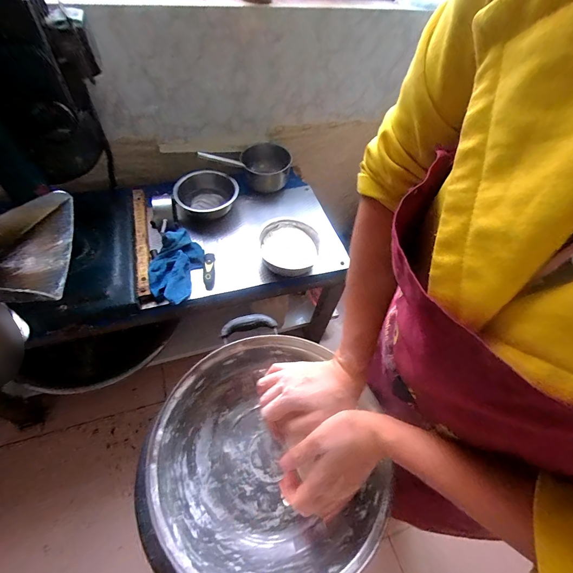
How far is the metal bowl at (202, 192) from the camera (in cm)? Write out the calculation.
Opposite edges: (172, 193), (239, 193)
Real span ≈ 20.2 cm
Span in pixels = 239 − 172 = 67 px
Focal length ≈ 310 px
Depth = focal length × real span / span in pixels = 310 × 20.2 / 67 = 93.5 cm
